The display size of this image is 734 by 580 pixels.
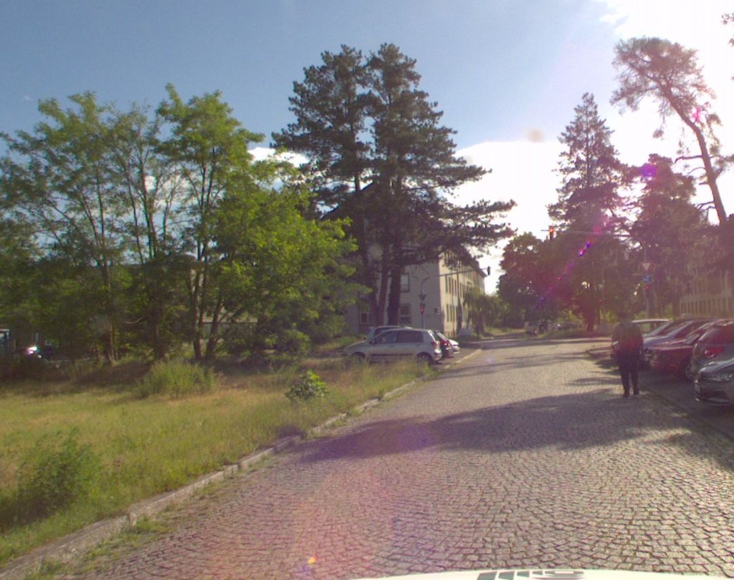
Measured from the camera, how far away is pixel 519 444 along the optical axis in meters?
7.64

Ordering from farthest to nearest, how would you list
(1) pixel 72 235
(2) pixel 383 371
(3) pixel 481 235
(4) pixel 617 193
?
(4) pixel 617 193 > (3) pixel 481 235 > (1) pixel 72 235 > (2) pixel 383 371

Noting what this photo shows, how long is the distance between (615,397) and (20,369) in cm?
1853

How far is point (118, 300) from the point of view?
2393 centimetres

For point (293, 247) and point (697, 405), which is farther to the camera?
point (293, 247)

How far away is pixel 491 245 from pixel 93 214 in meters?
24.1

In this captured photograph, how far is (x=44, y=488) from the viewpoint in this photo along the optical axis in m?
6.02

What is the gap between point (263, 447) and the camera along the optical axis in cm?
902

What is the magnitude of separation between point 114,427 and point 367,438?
4.32 m

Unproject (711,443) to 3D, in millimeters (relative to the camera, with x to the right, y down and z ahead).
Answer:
(4242, 1866, 7312)

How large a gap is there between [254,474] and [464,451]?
2.39 m

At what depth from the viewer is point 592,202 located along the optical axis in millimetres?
60753

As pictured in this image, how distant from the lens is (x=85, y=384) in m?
20.8

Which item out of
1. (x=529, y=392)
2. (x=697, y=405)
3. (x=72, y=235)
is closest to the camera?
(x=697, y=405)

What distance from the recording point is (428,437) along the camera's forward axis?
8914mm

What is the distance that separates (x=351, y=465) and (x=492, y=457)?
5.20ft

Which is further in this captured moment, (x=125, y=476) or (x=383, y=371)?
(x=383, y=371)

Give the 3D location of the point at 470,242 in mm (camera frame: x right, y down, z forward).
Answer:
(6986, -3044, 42314)

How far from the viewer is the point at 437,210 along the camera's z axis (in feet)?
143

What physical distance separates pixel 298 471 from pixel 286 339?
17.2 meters

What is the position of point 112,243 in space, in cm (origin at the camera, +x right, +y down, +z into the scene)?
(-960, -178, 2945)

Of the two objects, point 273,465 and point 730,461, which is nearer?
point 730,461

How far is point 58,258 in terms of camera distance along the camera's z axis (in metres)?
23.4
